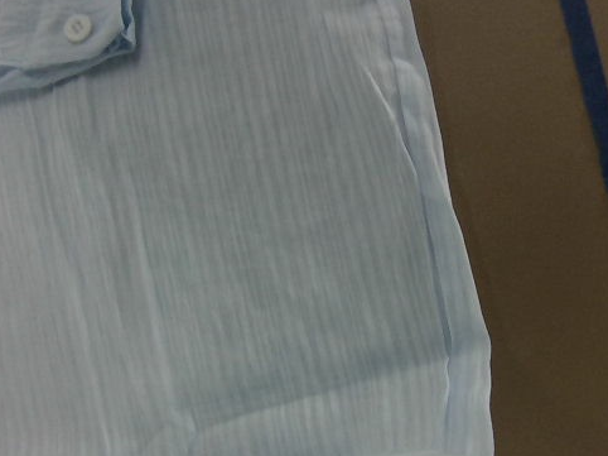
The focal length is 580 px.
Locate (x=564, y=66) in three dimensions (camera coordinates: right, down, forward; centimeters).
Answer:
(10.2, -6.4, 22.4)

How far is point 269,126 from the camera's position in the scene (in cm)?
24.5

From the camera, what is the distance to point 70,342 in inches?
10.16

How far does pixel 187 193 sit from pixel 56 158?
62mm

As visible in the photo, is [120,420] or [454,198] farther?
[120,420]

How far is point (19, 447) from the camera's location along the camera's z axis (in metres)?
0.261

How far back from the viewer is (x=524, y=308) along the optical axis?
0.225 m

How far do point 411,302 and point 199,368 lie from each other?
9.3cm

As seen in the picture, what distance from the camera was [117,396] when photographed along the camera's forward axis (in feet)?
0.833

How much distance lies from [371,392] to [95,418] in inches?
4.70

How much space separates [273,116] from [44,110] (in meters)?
0.103

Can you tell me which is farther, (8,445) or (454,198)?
(8,445)

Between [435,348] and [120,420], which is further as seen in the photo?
[120,420]

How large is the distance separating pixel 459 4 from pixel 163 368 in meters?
0.194

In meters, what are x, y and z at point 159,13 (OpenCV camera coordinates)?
(-0.062, -0.093, 0.254)

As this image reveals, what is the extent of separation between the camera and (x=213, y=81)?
0.250m

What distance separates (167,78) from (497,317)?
0.557 ft

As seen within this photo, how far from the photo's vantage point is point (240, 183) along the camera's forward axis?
247 millimetres

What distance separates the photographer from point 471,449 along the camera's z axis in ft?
0.732

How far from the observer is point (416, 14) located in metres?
0.236

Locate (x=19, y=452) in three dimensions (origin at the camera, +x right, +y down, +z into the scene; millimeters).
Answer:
(-124, 98, 261)
